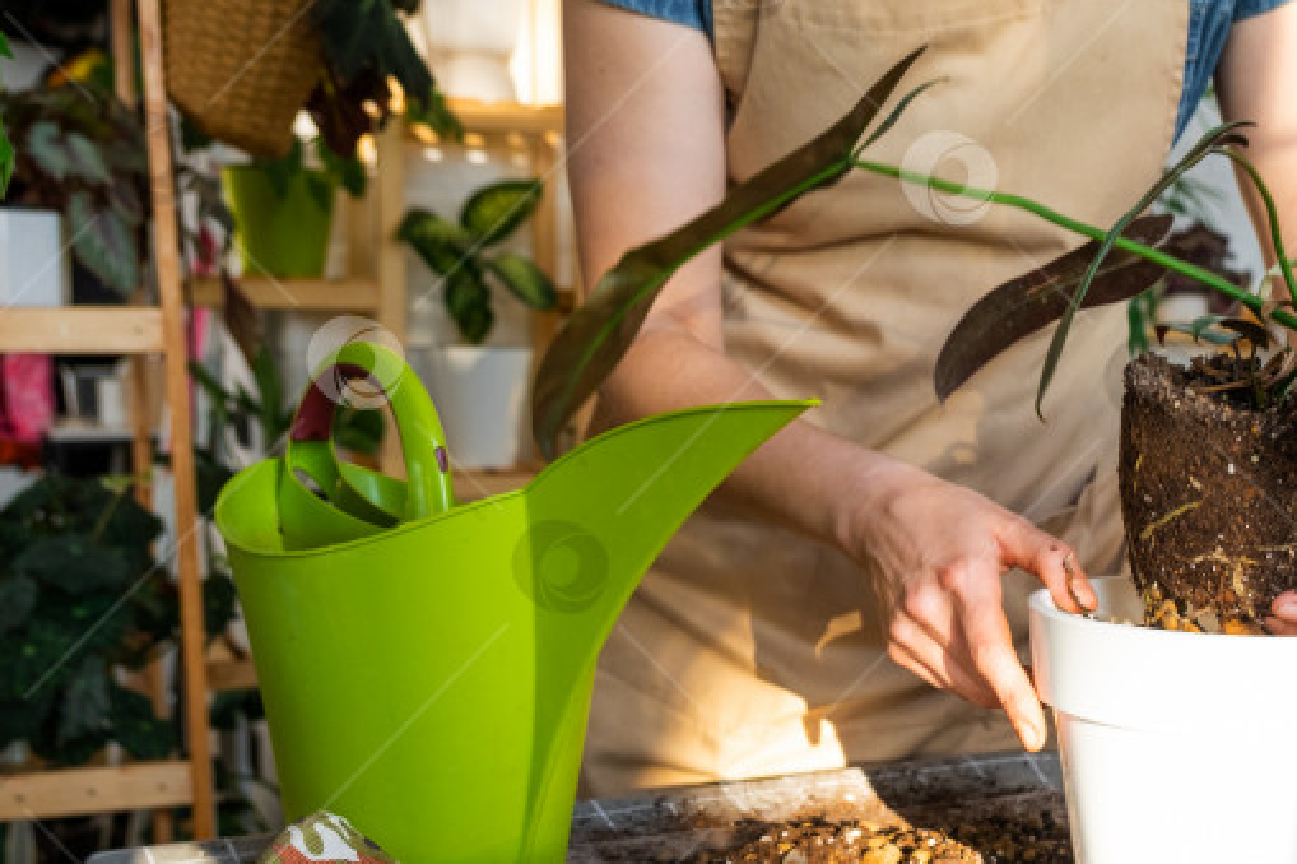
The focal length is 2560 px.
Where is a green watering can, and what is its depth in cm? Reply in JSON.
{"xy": [454, 618], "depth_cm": 105.0}
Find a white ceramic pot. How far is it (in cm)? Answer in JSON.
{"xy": [1232, 791], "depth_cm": 102.0}
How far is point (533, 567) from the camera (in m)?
1.052
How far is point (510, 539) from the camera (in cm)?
103.9
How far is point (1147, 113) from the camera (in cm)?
150.2
